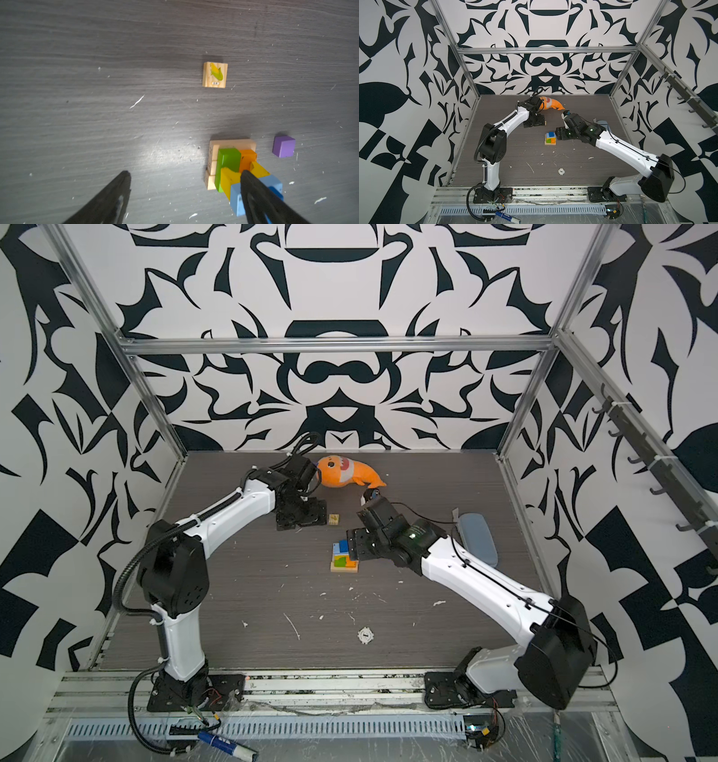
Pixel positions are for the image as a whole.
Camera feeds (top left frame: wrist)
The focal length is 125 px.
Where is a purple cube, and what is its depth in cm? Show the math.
Position in the image: (284, 146)
Edge pixels: (282, 157), (286, 135)
Size in the image = sqrt((286 - 282)^2 + (157 - 135)^2) = 22 px
True size: about 3.8 cm
Distance from the camera = focal length * true size / size in the image = 125 * 3.8 / 22 = 21.6 cm
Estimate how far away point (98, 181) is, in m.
0.18
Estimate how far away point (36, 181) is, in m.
0.16
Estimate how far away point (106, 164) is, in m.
0.18
